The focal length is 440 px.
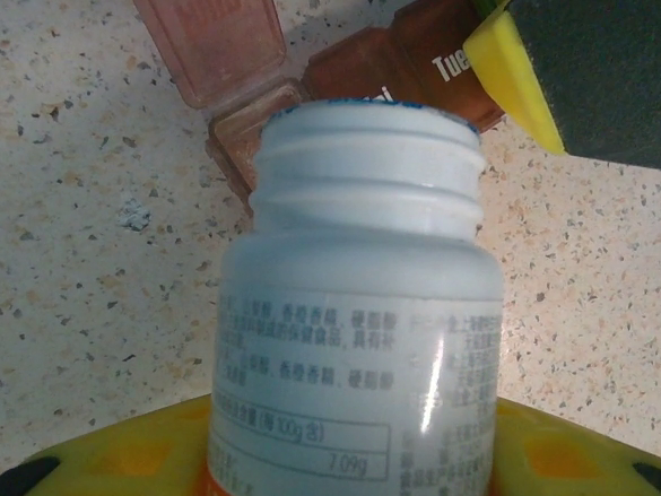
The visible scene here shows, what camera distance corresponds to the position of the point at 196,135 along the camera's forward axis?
124mm

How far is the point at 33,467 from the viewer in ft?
0.197

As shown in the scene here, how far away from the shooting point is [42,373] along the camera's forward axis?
0.369 ft

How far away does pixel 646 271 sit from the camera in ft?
0.569

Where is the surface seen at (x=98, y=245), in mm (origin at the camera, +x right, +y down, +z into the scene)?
(-61, -1, 117)

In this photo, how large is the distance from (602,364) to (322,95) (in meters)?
0.147

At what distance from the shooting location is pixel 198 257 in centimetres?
12.4

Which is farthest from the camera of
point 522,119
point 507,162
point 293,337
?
point 507,162

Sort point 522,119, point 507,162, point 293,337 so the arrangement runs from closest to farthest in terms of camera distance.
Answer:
point 293,337
point 522,119
point 507,162

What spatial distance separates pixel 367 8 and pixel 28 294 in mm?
128

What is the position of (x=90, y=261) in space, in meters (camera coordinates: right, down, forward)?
(-0.063, 0.004, 0.116)

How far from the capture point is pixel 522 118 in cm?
10.4

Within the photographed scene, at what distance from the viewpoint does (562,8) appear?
7.8 cm

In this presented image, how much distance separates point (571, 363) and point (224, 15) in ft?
0.529

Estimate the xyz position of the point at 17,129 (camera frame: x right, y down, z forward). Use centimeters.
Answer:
(-7.9, -3.0, 11.1)

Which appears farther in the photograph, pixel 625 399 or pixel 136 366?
pixel 625 399

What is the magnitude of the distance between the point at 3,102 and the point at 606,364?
0.213 meters

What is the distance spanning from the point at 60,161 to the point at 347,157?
0.091 metres

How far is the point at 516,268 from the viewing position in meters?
0.155

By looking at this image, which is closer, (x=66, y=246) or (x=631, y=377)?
(x=66, y=246)

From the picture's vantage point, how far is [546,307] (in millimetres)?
159

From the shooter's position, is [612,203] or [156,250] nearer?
[156,250]
